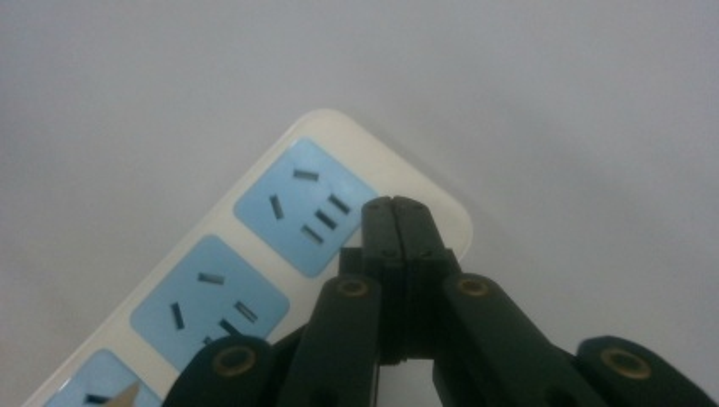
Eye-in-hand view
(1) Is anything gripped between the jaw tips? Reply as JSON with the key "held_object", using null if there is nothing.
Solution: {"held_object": null}
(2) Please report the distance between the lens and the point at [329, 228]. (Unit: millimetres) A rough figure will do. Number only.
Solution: 115
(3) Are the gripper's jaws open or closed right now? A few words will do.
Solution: Closed, tips together
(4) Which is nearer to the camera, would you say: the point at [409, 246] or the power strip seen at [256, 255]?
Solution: point at [409, 246]
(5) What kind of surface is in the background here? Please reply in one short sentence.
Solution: It is a plain, smooth, pale grey surface.
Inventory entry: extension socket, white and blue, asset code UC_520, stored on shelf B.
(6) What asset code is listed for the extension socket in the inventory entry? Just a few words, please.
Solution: UC_520
